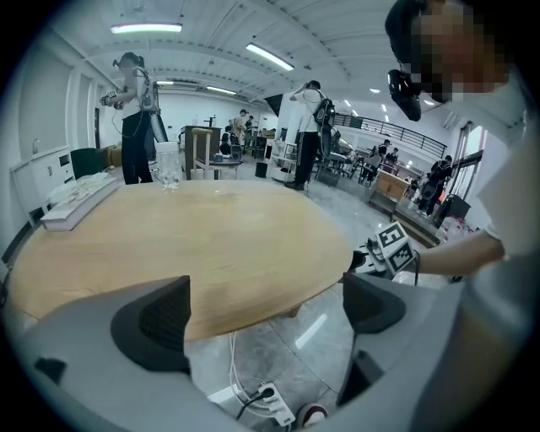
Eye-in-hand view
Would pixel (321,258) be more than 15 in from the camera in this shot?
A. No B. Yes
A

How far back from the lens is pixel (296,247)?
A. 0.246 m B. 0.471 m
A

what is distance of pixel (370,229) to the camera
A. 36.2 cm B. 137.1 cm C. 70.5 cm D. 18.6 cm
B

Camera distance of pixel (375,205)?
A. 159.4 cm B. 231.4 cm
B

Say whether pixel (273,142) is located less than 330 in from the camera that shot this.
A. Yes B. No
A

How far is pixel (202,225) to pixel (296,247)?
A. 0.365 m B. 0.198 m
B

